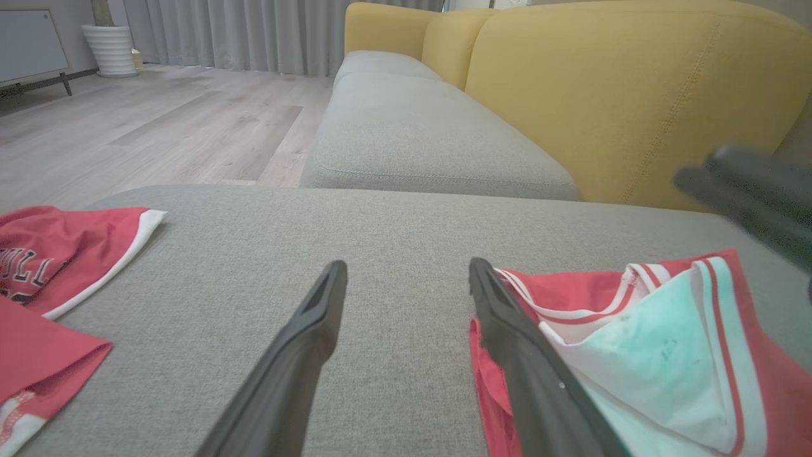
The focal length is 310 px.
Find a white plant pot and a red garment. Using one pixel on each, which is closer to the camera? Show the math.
White plant pot: at (108, 39), depth ≈ 226.6 cm
Red garment: at (556, 297), depth ≈ 20.8 cm
Compare the depths: 20.8 < 226.6
Closer: red garment
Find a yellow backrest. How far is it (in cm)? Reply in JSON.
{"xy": [632, 81], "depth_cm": 56.9}
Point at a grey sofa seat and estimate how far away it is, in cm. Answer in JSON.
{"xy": [190, 311], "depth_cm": 21.2}
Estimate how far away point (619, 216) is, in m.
0.409
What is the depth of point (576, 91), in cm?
71.8
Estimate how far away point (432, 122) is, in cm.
72.0
